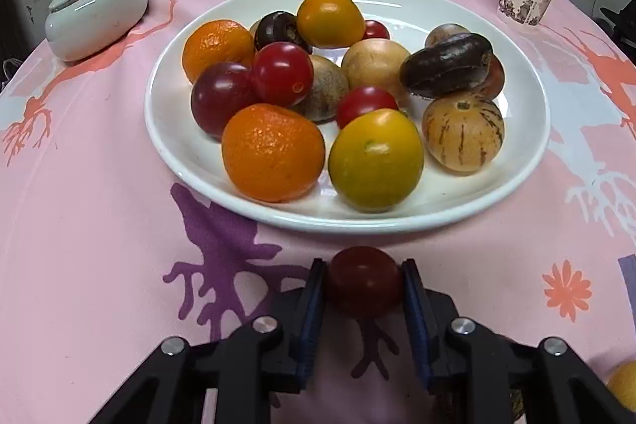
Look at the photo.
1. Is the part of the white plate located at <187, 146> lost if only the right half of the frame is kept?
Yes
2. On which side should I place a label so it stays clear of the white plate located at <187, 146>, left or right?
Right
